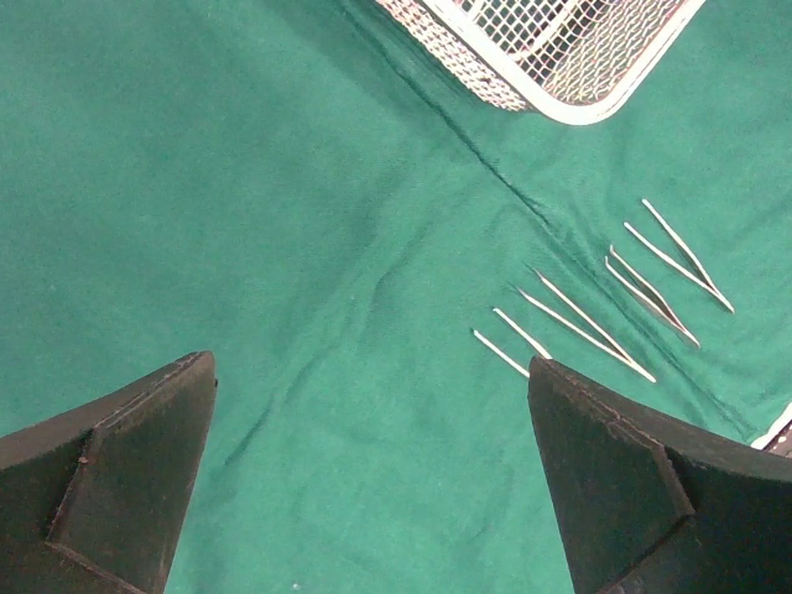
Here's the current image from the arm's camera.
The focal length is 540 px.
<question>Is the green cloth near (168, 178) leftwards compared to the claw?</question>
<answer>Yes</answer>
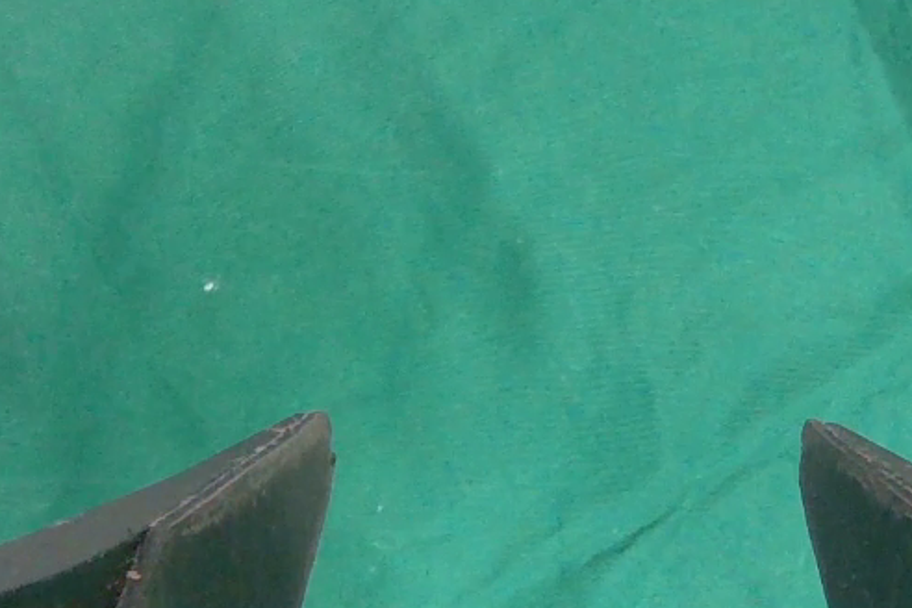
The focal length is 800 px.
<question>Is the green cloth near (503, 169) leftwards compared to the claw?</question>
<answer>Yes</answer>
